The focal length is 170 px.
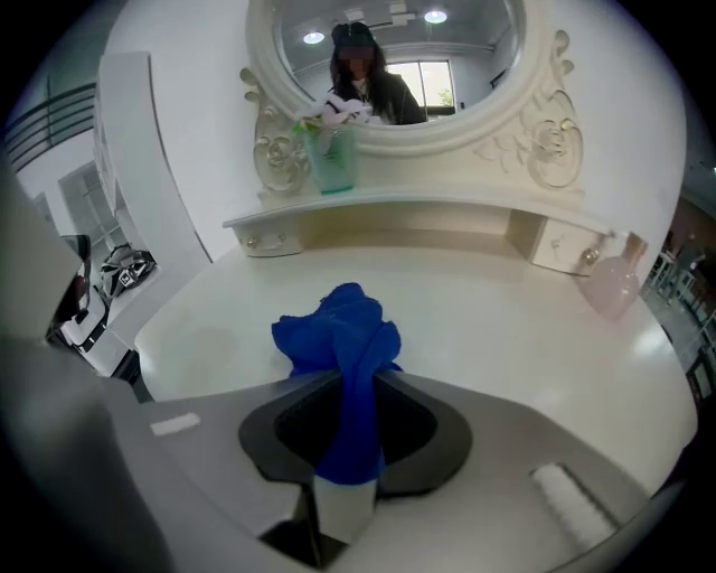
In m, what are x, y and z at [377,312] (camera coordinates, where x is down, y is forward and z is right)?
(0.021, 0.127, 0.015)

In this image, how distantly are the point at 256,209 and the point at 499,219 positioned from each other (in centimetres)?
47.6

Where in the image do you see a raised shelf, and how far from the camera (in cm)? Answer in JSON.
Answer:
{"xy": [425, 207], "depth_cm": 28.0}

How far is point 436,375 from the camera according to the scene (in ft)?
0.372

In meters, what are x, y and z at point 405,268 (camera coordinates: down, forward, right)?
(-0.023, 0.223, 0.064)

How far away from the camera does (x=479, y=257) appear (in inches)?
8.45

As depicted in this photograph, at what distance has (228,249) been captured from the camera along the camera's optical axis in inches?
24.62

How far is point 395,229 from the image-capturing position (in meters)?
0.320

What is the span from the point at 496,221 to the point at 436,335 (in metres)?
0.265

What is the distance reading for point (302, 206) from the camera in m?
0.228

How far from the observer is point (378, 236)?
0.307 meters

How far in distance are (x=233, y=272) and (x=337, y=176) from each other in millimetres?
277

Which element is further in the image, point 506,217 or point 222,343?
point 506,217

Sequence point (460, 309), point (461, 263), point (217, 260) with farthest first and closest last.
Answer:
point (217, 260), point (461, 263), point (460, 309)

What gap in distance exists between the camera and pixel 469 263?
21.0 cm

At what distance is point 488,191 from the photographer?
19.8cm

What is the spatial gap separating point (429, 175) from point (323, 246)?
228 mm

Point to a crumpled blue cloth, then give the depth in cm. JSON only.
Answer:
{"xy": [339, 336], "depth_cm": 11.1}

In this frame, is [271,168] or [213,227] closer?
[271,168]
